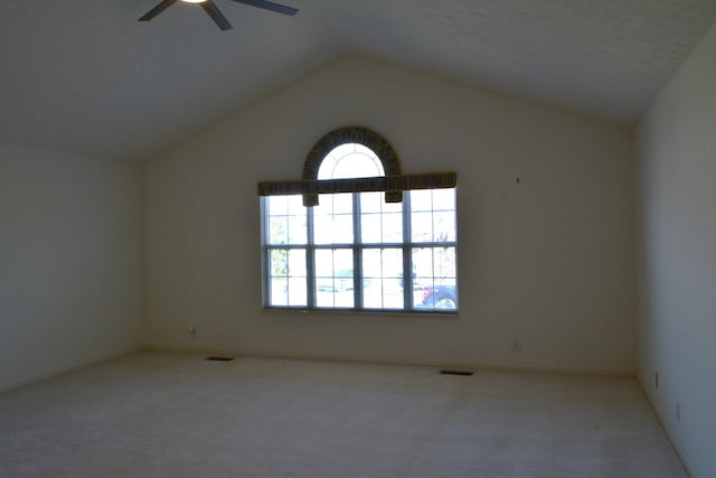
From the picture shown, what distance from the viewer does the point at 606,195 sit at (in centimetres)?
548

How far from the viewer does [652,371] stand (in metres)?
4.51

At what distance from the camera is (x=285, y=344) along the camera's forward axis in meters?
6.57

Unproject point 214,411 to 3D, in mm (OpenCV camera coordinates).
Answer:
(-1165, 1396, 4680)

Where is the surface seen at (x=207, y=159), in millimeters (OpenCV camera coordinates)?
(-1793, -947, 6883)

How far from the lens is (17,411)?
15.6 ft

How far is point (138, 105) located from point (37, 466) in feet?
11.2

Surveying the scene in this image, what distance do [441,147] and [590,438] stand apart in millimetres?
3183

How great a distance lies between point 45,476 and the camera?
3479 mm

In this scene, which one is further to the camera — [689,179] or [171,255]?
[171,255]

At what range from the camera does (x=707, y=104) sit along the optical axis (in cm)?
280

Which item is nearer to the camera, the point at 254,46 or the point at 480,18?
the point at 480,18

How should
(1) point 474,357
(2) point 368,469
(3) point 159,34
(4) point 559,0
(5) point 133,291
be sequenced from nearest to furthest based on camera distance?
(4) point 559,0, (2) point 368,469, (3) point 159,34, (1) point 474,357, (5) point 133,291

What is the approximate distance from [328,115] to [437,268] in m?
2.07

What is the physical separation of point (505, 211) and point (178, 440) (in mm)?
3666

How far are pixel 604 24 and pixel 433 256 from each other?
3.39 m

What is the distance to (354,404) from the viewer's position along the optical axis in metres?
4.78

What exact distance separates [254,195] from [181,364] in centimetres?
206

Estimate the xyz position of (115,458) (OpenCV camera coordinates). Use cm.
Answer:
(-156, 142, 373)

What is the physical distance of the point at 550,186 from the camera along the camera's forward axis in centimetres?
565

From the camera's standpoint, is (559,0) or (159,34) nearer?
(559,0)

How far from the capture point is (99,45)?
4.48 meters

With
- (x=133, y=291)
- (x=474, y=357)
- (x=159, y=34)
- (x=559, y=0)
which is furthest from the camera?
(x=133, y=291)
